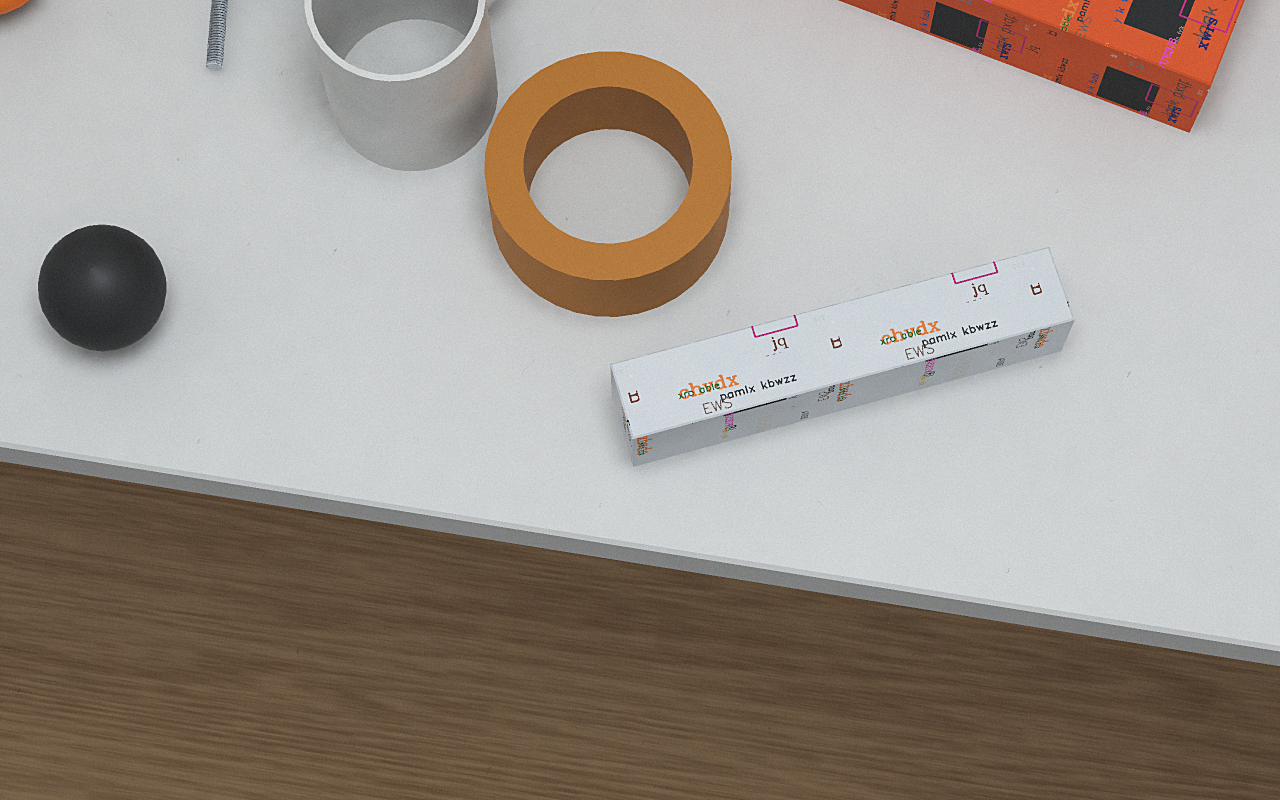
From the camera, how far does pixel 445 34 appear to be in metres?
1.308

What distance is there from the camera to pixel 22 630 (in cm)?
195.5

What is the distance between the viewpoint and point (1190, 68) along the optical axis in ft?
4.084

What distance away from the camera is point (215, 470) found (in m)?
1.246

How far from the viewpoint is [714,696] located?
1938 mm

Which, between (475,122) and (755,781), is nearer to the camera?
(475,122)

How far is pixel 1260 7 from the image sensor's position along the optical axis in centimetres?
131.4

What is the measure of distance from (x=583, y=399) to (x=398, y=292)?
0.100 meters

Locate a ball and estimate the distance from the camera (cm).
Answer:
(102,287), 121.5 cm

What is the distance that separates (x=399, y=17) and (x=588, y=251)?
6.56 inches

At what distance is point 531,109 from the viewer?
49.12 inches

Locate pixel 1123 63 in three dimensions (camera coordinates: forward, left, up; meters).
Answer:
(1.257, -0.220, 0.153)

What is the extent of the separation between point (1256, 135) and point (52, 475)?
3.315 ft

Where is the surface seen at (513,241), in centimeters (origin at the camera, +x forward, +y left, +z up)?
(123.1, 5.6, 7.0)

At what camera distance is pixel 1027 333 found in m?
1.220

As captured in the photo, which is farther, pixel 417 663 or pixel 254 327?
pixel 417 663

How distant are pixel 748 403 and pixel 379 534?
80.7cm
